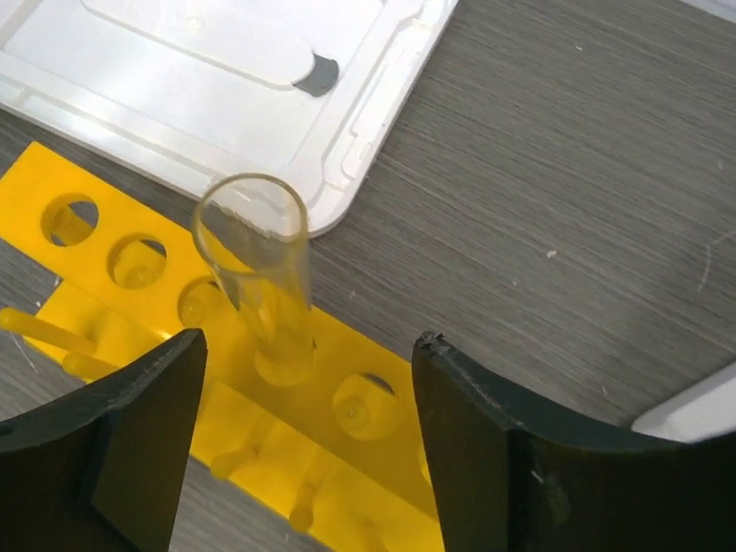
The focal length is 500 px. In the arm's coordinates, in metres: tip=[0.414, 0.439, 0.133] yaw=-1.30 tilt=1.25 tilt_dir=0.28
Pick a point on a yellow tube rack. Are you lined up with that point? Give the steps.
Yellow tube rack: pixel (315, 443)
Spot straight below the gripper: (305, 348)
Gap right in the image ≈ 0.004 m
Gap up in the image ≈ -0.028 m
Image right, in the arm's axes = (cos(yaw), sin(yaw)) = (cos(-1.30), sin(-1.30)) = (0.267, -0.964)
Image up, in the arm's axes = (-sin(yaw), cos(yaw)) = (0.964, 0.267)
Move = gap right * image right + gap up * image up = 0.004 * (0.267, -0.964) + (-0.028) * (0.964, 0.267) = (-0.026, -0.011) m
New position = tip + move = (0.414, 0.439) + (-0.026, -0.011) = (0.388, 0.428) m
Length of the move = sqrt((-0.026)^2 + (-0.011)^2) = 0.028 m
Lined up (within 0.02 m)? 0.028 >= 0.02, so no
